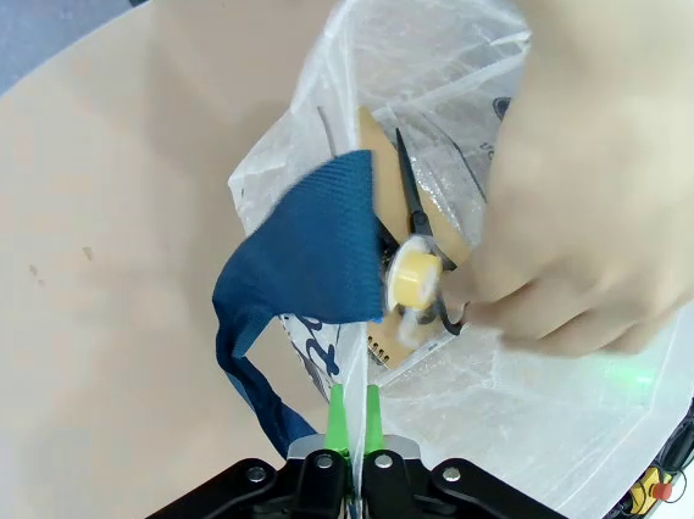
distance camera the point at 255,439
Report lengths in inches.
15 inches
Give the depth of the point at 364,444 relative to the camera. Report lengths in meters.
0.11 meters
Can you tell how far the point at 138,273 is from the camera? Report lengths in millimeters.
362 millimeters
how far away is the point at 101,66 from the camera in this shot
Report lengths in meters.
0.35 meters
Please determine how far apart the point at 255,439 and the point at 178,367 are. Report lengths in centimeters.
10 centimeters
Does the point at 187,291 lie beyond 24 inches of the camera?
no
